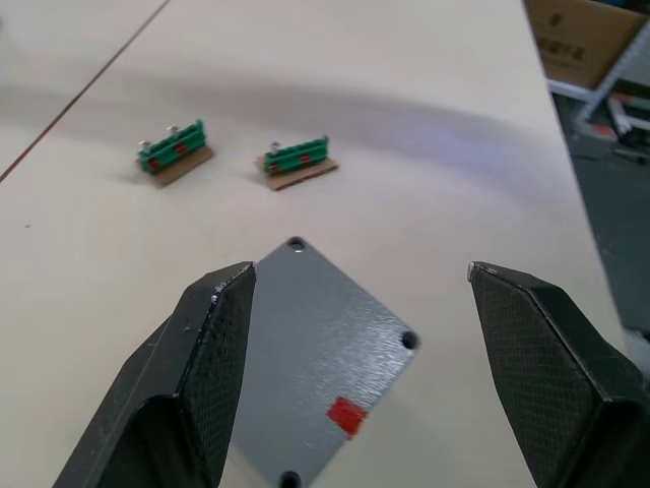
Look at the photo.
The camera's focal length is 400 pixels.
Query: Tell me which of the spot at pixel column 111, row 45 and the spot at pixel column 542, row 421 is more distant from the lens. Reply in plain English.
Result: The spot at pixel column 111, row 45, I'd say.
Query: Which is nearer to us in this shot, the spot at pixel column 287, row 358 or the spot at pixel column 316, row 147? Reply in plain English.
Result: The spot at pixel column 287, row 358, by the look of it.
Query: Say how far the spot at pixel column 287, row 358 is from the spot at pixel column 111, row 45. Roughly is fine. Reply in plain English.
Result: Best guess: 33 cm.
